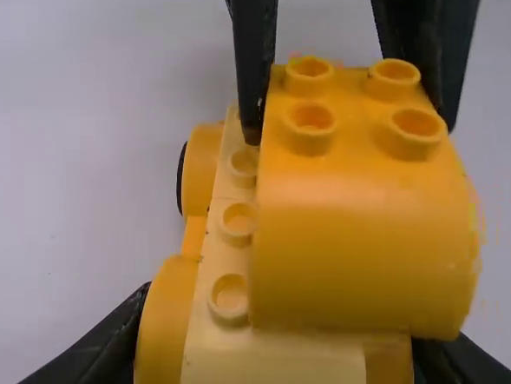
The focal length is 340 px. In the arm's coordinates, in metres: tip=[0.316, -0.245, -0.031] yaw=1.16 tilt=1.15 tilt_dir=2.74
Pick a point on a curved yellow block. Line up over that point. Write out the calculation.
Curved yellow block: pixel (363, 236)
Going straight down, the gripper lands at: (255, 301)
Gap right in the image ≈ 0.018 m
Gap up in the image ≈ -0.009 m, ignoring height (the point only appears above the landing spot because of the viewpoint)
Image right, in the arm's axes = (cos(yaw), sin(yaw)) = (cos(1.16), sin(1.16)) = (0.399, 0.917)
Image up, in the arm's axes = (-sin(yaw), cos(yaw)) = (-0.917, 0.399)
Move = gap right × image right + gap up × image up = 0.018 × (0.399, 0.917) + (-0.009) × (-0.917, 0.399) = (0.015, 0.013) m
Target = tip + move = (0.316, -0.245) + (0.015, 0.013) = (0.331, -0.232) m
Length of the move = √(0.015² + 0.013²) = 0.01985 m
Lined up before the move (within 0.02 m)? 0.01985 < 0.02, so yes
